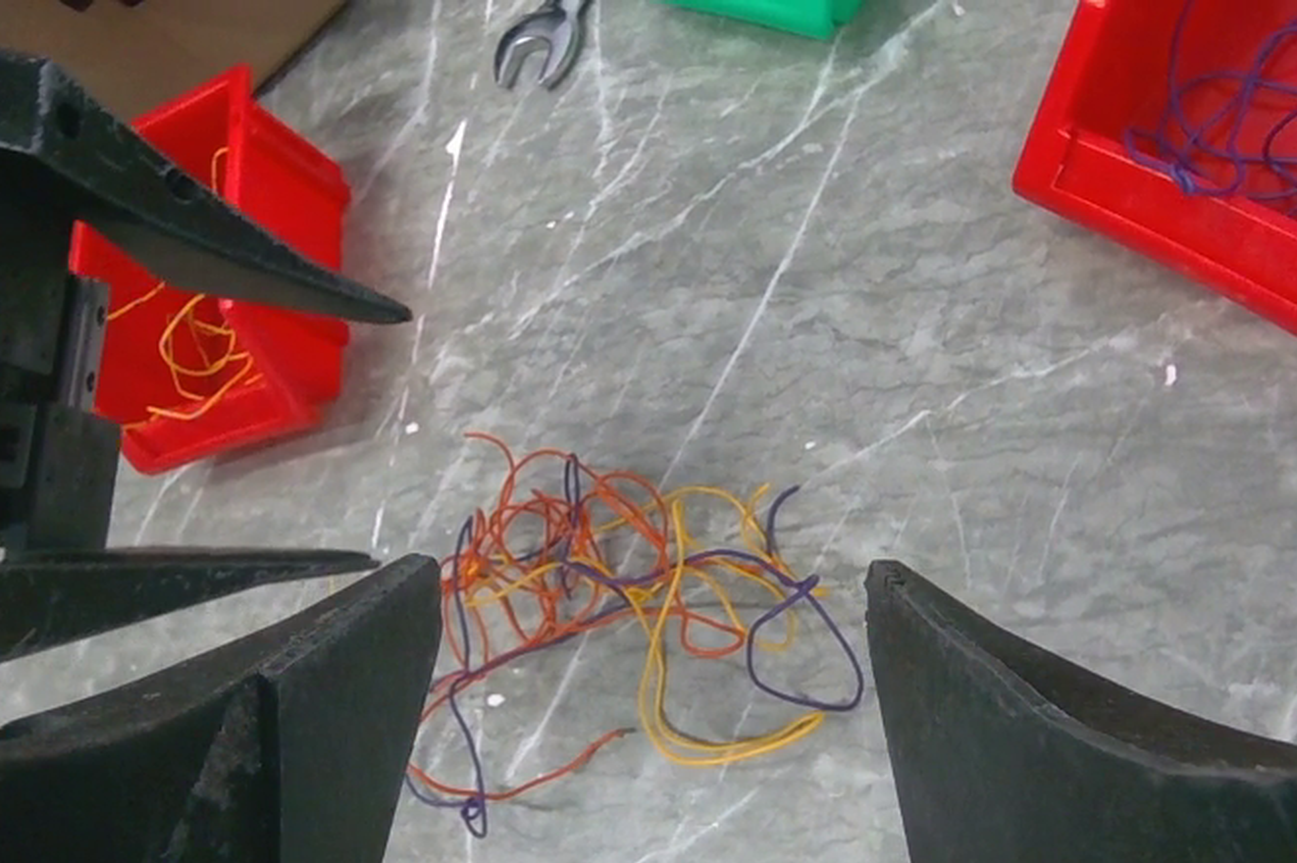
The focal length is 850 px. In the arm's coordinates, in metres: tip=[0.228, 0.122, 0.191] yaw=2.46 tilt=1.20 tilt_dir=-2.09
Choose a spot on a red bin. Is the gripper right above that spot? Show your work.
Red bin: pixel (269, 381)
Spot straight below the gripper: (868, 653)
Offset right in the picture ≈ -0.262 m
Offset up in the picture ≈ 0.130 m
Picture right, in the arm's axes = (cos(yaw), sin(yaw)) = (cos(2.46), sin(2.46)) = (-0.777, 0.630)
Picture up, in the arm's axes = (-sin(yaw), cos(yaw)) = (-0.630, -0.777)
Move = offset right * picture right + offset up * picture up = -0.262 * (-0.777, 0.630) + 0.130 * (-0.630, -0.777) = (0.122, -0.266) m
New position = tip + move = (0.228, 0.122) + (0.122, -0.266) = (0.350, -0.144) m
Length of the move = sqrt(0.122^2 + (-0.266)^2) = 0.293 m
Lined up (within 0.02 m)? 0.293 >= 0.02, so no
